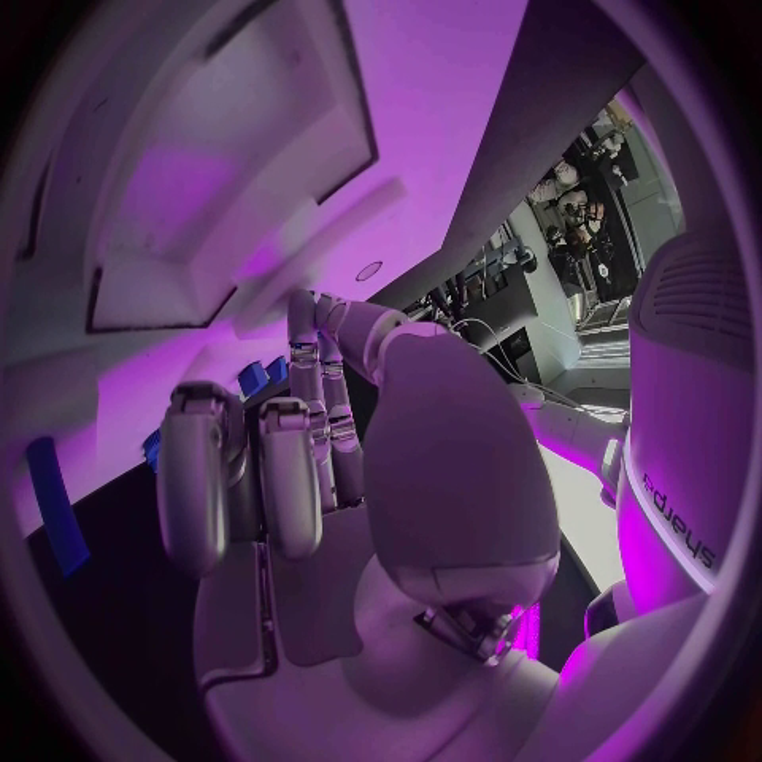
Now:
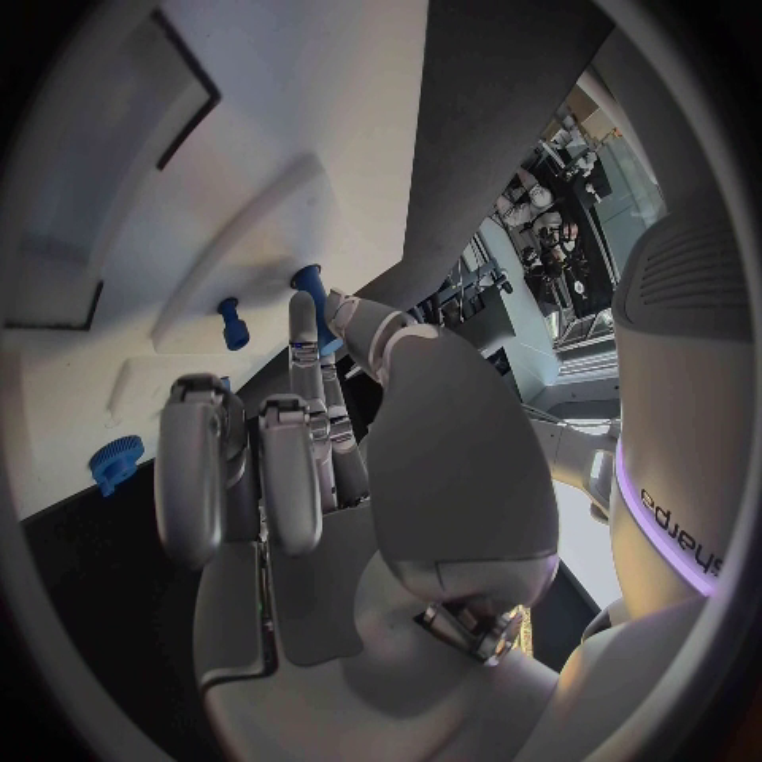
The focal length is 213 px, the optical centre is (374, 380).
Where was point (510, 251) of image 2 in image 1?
[534, 227]
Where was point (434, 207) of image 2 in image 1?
[474, 205]
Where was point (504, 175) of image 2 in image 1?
[537, 174]
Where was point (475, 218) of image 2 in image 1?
[507, 208]
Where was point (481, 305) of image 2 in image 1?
[504, 283]
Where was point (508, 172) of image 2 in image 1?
[541, 171]
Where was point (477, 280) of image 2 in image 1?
[500, 257]
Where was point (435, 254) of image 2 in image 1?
[468, 241]
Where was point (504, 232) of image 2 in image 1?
[528, 207]
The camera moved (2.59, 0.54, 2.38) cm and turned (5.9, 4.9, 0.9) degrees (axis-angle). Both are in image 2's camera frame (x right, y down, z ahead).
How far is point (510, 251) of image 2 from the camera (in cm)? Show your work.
Same point in image 1: (534, 227)
Lens distortion: too large to triangulate
Depth ≈ 240.9 cm
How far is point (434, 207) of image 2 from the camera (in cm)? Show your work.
Same point in image 1: (474, 205)
Lens distortion: too large to triangulate
Depth ≈ 16.2 cm
